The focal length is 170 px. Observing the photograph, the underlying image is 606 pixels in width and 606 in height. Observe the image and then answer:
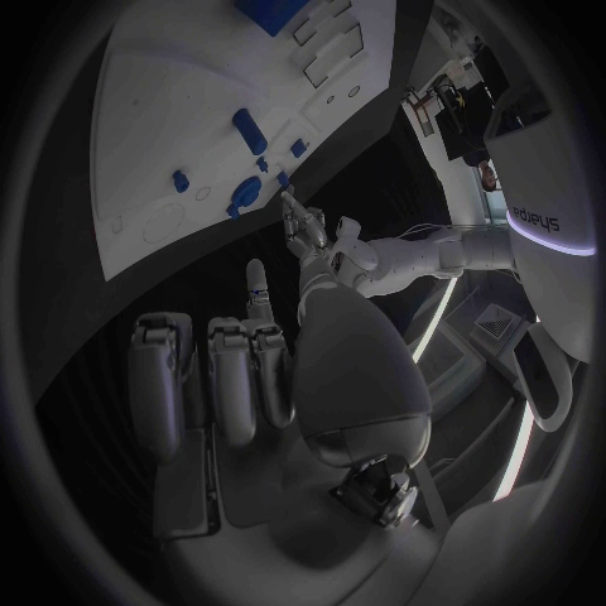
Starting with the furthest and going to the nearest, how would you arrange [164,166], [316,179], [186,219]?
[316,179], [186,219], [164,166]

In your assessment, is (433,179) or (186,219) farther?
(433,179)

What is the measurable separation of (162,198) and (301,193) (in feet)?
1.764

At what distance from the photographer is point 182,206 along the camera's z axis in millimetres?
178

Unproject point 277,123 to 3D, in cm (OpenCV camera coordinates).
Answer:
(-2.9, -18.7, 17.2)

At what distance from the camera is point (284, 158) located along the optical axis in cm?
27.2

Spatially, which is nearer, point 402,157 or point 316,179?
point 316,179

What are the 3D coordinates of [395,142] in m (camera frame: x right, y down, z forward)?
(0.871, -1.162, 1.121)

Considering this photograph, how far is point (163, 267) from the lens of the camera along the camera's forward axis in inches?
10.28

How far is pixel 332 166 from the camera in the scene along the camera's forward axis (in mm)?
533

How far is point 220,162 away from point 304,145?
15.8cm

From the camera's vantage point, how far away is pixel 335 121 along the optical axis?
247 millimetres

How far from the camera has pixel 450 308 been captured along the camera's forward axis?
2.148 metres

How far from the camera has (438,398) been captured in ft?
5.047

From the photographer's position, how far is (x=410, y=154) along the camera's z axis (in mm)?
1155

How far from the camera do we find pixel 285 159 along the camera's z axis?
282 millimetres

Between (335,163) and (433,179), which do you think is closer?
(335,163)

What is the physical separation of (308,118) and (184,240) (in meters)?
0.263

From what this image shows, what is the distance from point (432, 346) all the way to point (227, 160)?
9.061 ft

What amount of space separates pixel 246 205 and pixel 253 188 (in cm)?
3.1

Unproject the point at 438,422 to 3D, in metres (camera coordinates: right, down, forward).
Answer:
(1.740, 1.195, 1.490)

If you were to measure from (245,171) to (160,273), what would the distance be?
0.228 meters

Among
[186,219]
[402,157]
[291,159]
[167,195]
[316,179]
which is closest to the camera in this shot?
[167,195]
